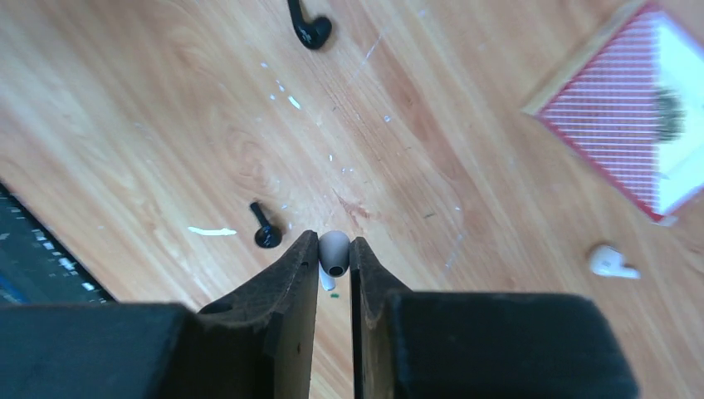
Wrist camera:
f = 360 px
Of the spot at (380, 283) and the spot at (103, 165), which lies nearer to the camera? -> The spot at (380, 283)
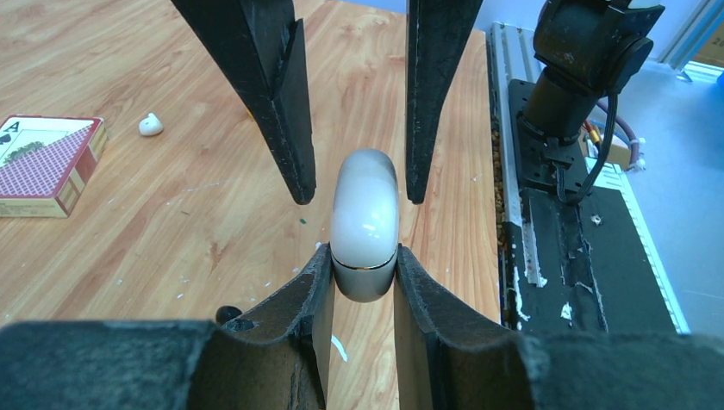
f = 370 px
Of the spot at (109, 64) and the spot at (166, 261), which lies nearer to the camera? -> The spot at (166, 261)
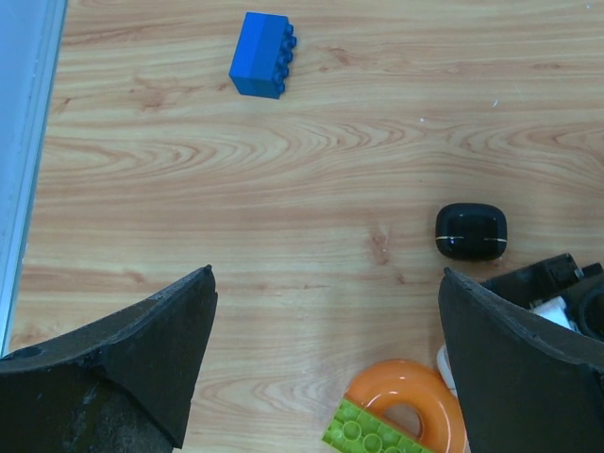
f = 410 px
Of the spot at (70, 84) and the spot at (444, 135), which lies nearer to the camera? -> The spot at (444, 135)
